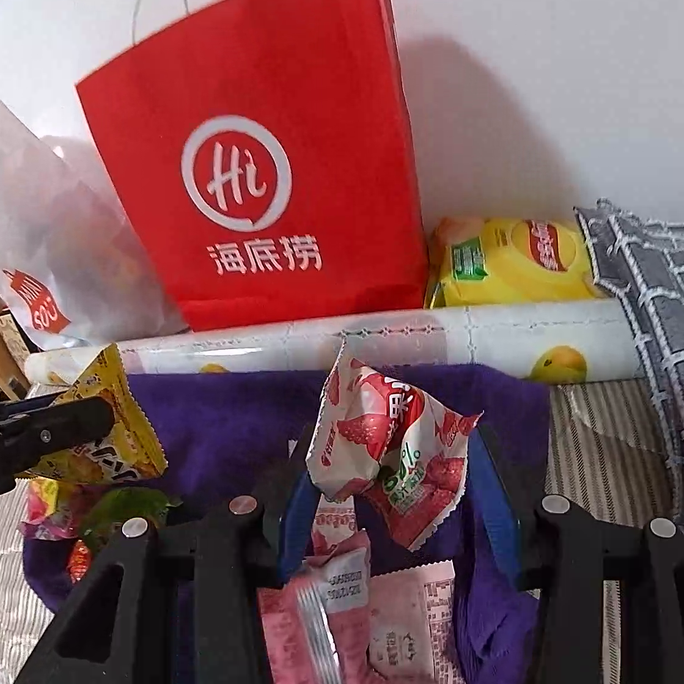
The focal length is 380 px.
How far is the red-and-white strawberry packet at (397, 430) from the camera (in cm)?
12.2
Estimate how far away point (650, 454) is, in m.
0.207
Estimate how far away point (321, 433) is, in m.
0.105
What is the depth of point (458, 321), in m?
0.245
